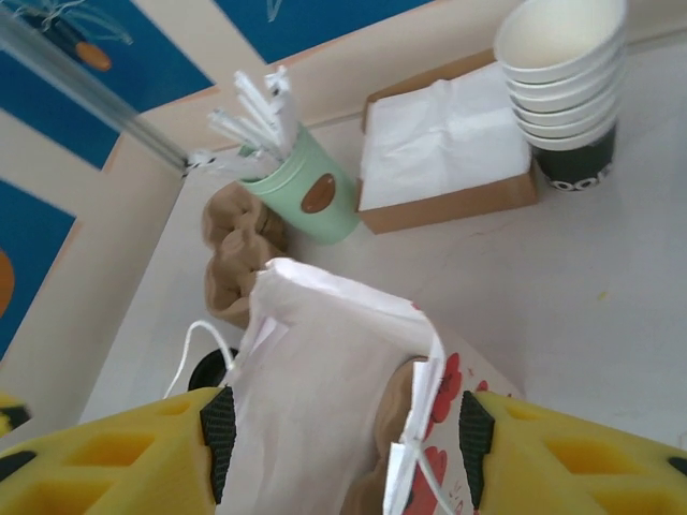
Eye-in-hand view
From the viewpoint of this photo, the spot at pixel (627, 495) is 0.057m away.
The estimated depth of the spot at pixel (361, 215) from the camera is 0.530m.
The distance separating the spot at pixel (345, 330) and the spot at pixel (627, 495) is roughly 0.288m.
